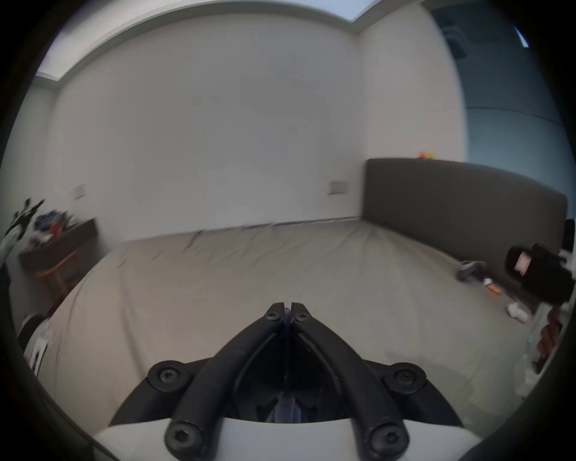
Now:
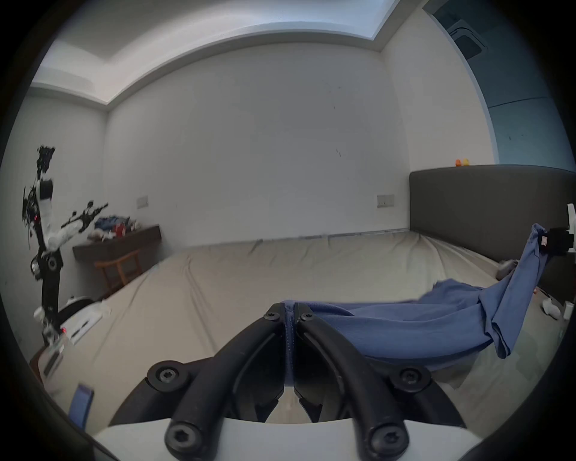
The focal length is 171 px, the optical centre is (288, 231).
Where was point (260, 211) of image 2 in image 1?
[198, 197]
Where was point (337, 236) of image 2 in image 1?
[284, 225]
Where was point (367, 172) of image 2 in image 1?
[319, 156]
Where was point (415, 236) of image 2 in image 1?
[367, 227]
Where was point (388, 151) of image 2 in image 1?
[344, 136]
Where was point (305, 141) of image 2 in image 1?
[253, 119]
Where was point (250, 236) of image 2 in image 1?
[189, 226]
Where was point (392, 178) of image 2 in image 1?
[346, 165]
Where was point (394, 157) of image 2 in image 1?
[350, 142]
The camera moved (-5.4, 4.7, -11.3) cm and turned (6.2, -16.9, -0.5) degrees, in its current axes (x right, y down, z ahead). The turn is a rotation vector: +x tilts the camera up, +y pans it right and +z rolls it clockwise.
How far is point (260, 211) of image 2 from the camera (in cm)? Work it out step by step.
Same point in image 1: (198, 197)
Lens distortion: too large to triangulate
Estimated depth ~ 127.4 cm
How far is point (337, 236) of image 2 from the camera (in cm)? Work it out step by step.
Same point in image 1: (284, 225)
Lens distortion: small
Corrected for the turn = (284, 225) rotated by (-6.2, 16.9, 0.5) degrees = (336, 244)
Disparity in y = 244 - 236 = 8 px, too small to triangulate
Estimated depth ~ 126.1 cm
